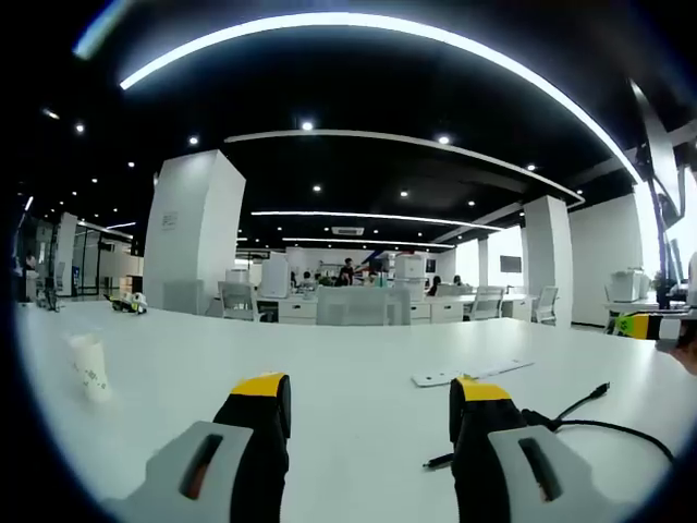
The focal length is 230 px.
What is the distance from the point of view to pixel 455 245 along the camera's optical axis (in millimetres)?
5934

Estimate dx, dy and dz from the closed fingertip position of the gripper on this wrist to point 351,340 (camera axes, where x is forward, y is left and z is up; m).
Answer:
(0.603, 0.048, -0.188)

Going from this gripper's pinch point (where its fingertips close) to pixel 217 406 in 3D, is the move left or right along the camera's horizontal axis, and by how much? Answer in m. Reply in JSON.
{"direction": "left", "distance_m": 0.214}

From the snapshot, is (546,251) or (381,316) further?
(546,251)

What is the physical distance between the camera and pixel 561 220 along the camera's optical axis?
3.114 meters

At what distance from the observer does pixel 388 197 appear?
476.7cm

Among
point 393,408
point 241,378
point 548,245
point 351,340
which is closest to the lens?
point 393,408

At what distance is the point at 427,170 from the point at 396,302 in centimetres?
322.2

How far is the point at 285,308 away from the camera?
7.203ft

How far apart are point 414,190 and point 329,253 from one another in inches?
94.66

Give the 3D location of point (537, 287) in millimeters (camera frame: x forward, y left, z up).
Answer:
(3535, -3289, -373)

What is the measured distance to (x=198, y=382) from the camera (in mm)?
287

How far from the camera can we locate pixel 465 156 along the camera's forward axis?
303.8 cm

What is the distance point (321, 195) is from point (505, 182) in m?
3.721

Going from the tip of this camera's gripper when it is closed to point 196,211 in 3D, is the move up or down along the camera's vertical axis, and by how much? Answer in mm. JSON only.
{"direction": "up", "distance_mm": 710}

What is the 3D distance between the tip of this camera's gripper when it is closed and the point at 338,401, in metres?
0.254

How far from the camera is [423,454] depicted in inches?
7.21

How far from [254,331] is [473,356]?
0.717m

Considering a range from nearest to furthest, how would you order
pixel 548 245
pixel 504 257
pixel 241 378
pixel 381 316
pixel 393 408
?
1. pixel 393 408
2. pixel 241 378
3. pixel 381 316
4. pixel 548 245
5. pixel 504 257

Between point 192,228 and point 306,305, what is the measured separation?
1674 mm

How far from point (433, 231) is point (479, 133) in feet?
10.522

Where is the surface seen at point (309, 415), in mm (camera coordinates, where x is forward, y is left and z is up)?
(265, 79, -205)

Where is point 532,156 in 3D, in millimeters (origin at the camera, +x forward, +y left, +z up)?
(2644, -2637, 1777)

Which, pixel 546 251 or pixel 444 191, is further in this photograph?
pixel 444 191

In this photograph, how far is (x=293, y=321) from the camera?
219.2 cm

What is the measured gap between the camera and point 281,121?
241.2cm

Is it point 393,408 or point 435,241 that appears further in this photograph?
point 435,241
